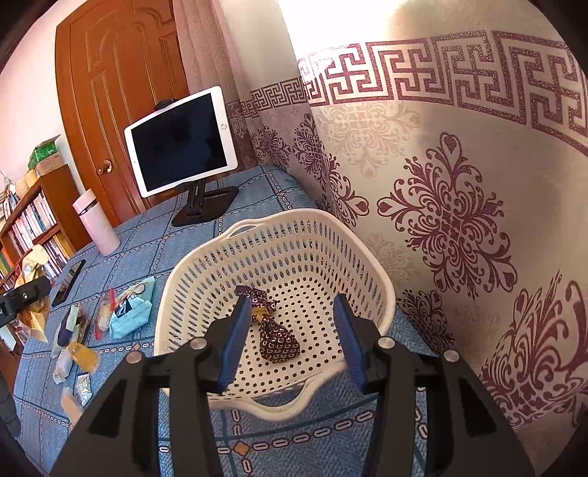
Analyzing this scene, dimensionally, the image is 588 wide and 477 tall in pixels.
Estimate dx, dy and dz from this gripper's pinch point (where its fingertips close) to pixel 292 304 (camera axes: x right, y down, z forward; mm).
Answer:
(-1, 25, 90)

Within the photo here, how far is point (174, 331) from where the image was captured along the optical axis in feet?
0.51

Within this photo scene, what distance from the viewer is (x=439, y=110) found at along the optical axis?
0.11m

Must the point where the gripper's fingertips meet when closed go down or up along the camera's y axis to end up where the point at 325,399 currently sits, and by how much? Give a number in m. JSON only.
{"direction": "down", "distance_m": 0.081}

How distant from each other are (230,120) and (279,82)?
0.955ft

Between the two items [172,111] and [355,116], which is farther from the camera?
[172,111]

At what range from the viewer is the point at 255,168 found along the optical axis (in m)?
0.59

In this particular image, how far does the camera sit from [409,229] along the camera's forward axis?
0.20 m

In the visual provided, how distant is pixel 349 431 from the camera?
11.0 centimetres

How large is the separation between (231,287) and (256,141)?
0.48 meters

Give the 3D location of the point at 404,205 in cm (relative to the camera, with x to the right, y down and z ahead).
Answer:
(10.1, -3.3, 18.5)

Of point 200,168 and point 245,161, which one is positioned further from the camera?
point 245,161

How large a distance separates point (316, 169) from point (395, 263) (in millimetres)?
258

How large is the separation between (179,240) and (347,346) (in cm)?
39.1

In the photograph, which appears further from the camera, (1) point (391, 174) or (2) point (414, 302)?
(2) point (414, 302)

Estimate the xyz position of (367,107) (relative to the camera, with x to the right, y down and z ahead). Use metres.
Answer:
(0.058, -0.104, 0.144)

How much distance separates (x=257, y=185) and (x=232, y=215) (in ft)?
0.40

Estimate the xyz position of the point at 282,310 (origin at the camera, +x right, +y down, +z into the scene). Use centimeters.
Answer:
(-1.0, 6.7, 21.4)

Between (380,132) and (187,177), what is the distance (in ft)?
1.22

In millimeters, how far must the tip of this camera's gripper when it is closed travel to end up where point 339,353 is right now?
77

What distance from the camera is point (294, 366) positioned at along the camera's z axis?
16.6 cm

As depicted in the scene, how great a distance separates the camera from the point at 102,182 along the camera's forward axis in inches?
32.84

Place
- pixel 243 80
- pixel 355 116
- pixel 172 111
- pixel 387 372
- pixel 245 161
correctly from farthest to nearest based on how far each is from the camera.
pixel 245 161
pixel 243 80
pixel 172 111
pixel 355 116
pixel 387 372

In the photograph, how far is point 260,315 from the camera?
200mm

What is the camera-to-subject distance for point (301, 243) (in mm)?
227

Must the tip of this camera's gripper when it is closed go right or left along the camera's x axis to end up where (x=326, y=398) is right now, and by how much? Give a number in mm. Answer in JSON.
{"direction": "right", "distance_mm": 24}

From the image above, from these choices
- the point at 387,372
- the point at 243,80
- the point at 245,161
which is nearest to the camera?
the point at 387,372
